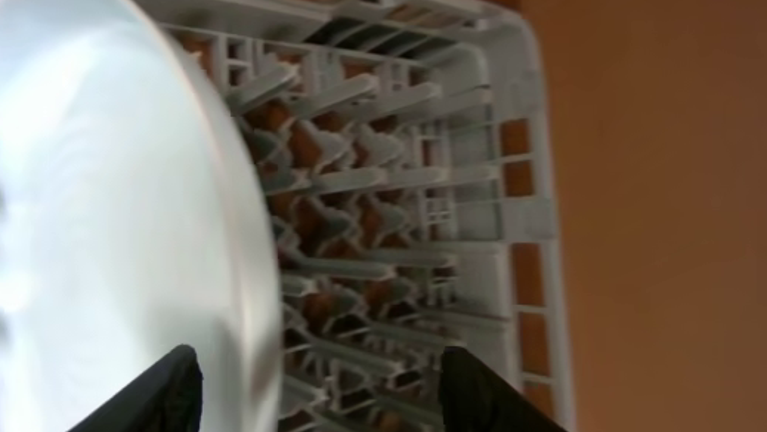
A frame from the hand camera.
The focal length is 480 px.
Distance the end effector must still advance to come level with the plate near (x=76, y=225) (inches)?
3.0 in
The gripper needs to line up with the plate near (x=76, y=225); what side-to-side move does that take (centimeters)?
left: 8.7 cm
